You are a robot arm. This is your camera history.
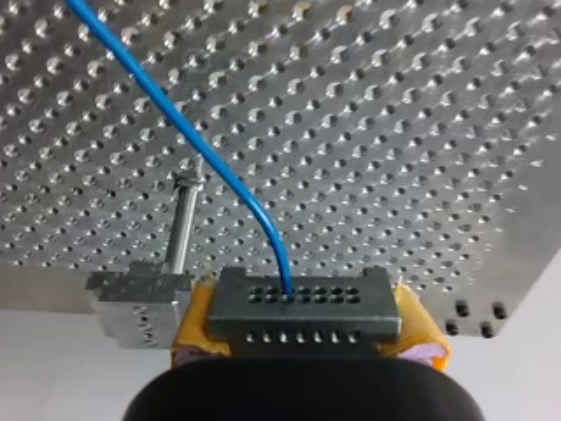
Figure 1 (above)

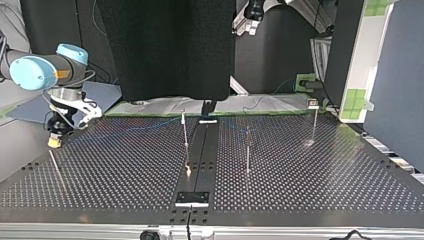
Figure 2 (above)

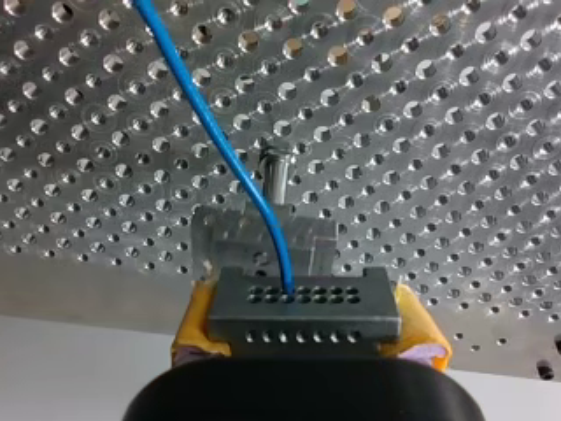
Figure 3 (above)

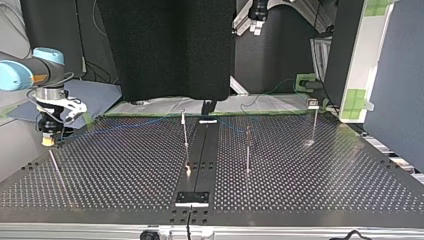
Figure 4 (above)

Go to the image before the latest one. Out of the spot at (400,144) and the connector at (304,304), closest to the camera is the connector at (304,304).
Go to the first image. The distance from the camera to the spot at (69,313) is 445 millimetres.
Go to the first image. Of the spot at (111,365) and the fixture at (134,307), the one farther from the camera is the spot at (111,365).
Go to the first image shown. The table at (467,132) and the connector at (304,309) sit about 216 millimetres from each other.
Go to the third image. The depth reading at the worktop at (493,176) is 274 millimetres.
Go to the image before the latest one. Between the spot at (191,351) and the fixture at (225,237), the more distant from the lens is the fixture at (225,237).
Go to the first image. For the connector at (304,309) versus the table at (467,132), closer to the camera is the connector.
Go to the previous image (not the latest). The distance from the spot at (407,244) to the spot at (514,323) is 105 millimetres.
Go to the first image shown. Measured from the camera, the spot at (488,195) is 327 millimetres away.
